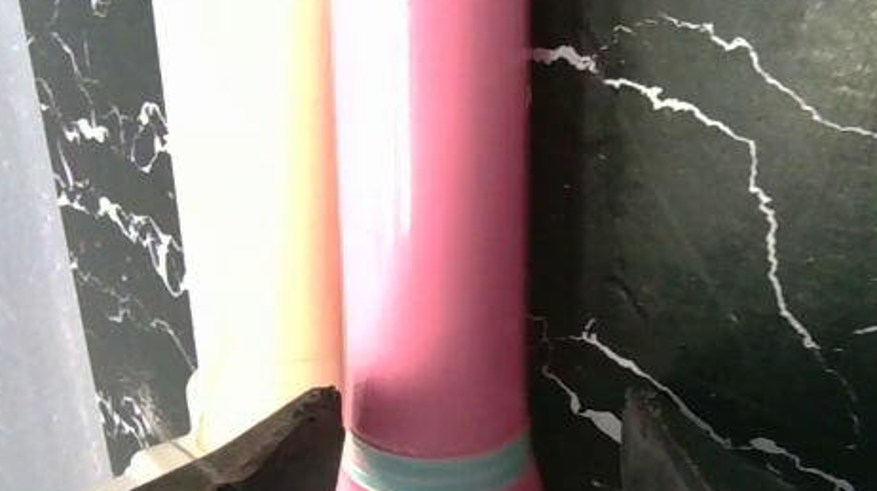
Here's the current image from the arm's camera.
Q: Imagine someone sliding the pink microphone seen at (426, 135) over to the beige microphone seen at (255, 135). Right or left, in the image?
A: Left
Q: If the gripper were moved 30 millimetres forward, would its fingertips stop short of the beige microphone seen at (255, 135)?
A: Yep
